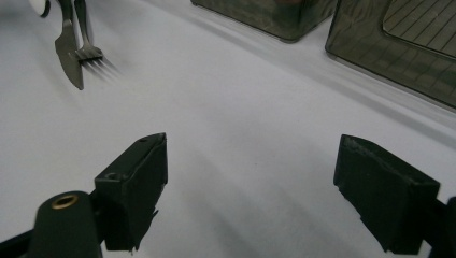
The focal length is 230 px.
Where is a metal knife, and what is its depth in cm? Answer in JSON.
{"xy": [66, 42], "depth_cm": 23.5}
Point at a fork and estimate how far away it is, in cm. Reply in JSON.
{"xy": [89, 53], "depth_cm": 22.6}
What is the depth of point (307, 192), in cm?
12.3
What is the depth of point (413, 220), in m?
0.06
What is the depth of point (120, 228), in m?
0.06
